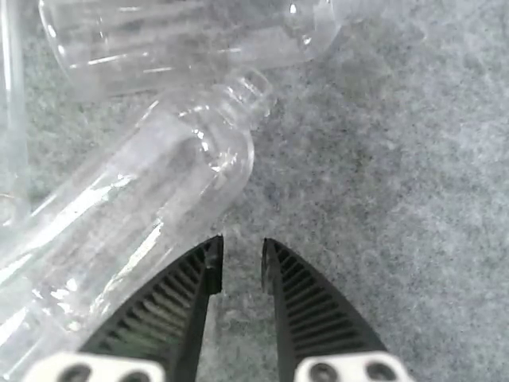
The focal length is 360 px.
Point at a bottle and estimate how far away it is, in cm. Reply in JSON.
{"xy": [117, 47], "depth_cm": 14.1}
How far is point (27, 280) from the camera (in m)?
0.127
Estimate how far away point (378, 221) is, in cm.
14.2
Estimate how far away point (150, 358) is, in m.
0.073
